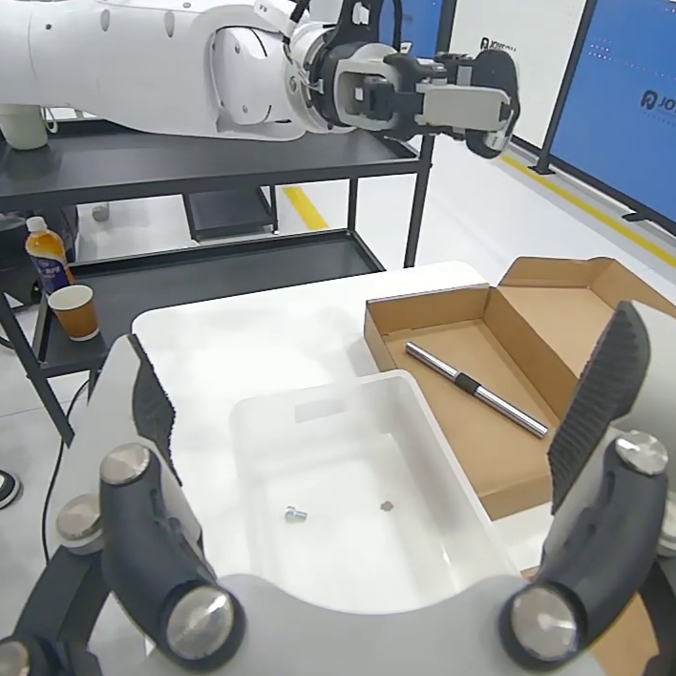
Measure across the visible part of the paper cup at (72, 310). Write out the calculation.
Physical size ≈ 9.7 cm
Opposite edges: (68, 285), (77, 340)
Size in pixels = √((77 − 68)² + (340 − 285)²) = 56 px
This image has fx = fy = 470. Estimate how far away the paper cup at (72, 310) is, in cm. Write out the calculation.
Distance from the camera = focal length × physical size / size in pixels = 470 × 9.7 / 56 = 81.4 cm
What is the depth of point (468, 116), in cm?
25.2
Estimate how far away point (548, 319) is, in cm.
66.1
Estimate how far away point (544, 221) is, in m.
2.130
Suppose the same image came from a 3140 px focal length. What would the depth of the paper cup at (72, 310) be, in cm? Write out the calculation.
Distance from the camera = focal length × physical size / size in pixels = 3140 × 9.7 / 56 = 543.9 cm
